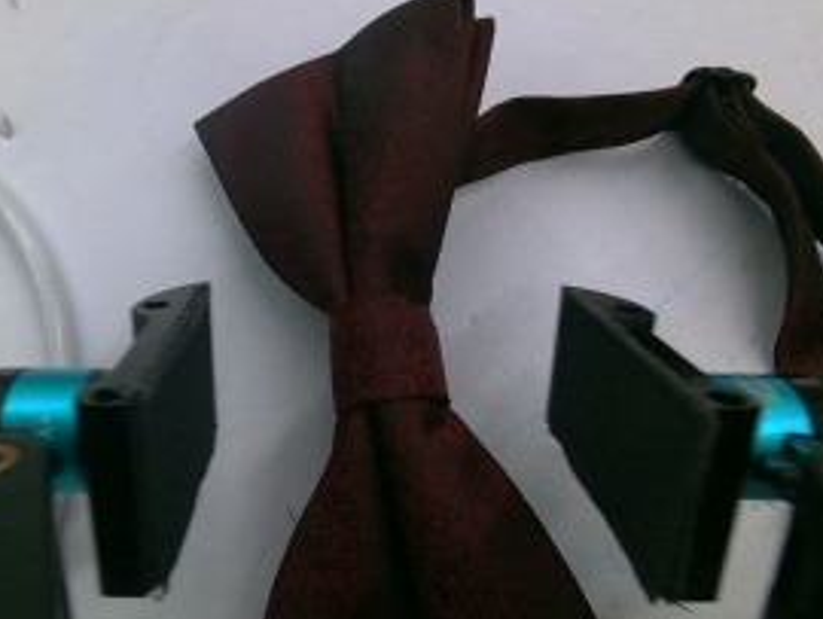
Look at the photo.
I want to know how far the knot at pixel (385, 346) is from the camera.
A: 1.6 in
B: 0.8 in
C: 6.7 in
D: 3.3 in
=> D: 3.3 in
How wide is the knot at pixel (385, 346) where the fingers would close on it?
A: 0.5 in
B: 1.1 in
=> A: 0.5 in
